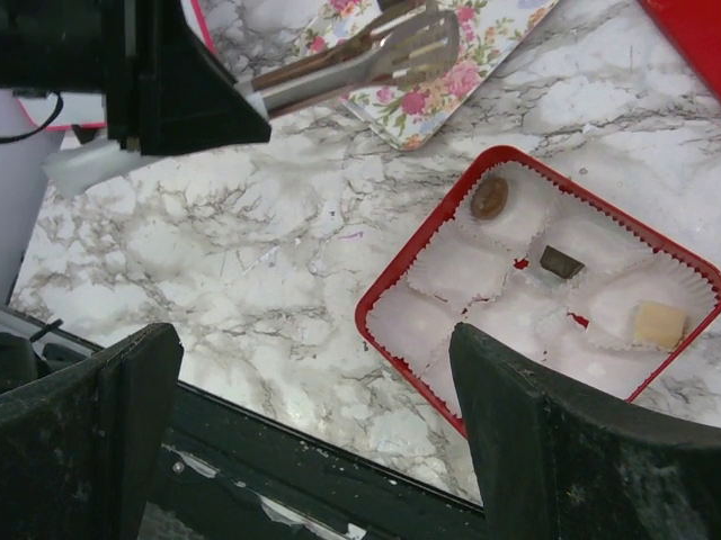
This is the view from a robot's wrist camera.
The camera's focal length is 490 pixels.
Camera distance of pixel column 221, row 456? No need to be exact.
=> About 48 cm
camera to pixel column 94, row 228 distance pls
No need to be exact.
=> About 65 cm
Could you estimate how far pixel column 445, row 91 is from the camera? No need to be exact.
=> About 46 cm
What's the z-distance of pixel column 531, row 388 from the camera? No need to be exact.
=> About 9 cm
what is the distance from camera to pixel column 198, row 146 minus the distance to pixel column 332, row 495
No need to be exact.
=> About -13 cm
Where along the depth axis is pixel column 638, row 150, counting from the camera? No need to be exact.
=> About 39 cm
